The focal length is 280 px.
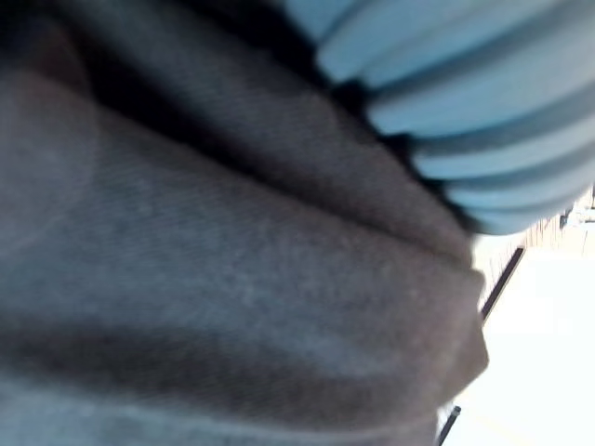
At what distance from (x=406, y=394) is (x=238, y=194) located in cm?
6.0

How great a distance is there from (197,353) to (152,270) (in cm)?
2.0

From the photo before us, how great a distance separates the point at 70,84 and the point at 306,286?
5.8 centimetres

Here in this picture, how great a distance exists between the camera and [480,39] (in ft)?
0.13

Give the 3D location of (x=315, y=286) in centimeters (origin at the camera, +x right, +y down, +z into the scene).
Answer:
(0.2, 1.2, 5.9)

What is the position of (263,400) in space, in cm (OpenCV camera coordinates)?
(-0.9, 3.7, 6.2)

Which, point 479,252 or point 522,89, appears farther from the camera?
point 479,252

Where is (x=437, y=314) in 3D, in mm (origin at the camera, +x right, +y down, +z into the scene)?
(31, 20, 67)

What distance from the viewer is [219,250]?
5.4 centimetres

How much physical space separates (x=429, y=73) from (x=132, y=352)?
74mm

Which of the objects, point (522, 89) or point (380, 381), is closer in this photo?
point (522, 89)

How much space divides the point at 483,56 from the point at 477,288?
53 millimetres

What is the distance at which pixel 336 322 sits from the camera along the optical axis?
0.206ft

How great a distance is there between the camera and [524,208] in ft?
0.20

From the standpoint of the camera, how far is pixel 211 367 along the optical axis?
5.9cm

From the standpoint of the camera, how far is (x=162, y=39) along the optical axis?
0.05 metres

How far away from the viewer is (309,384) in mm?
64

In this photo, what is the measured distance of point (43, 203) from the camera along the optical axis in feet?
0.16

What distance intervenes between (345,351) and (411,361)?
0.02 meters

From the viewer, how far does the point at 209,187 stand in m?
0.05
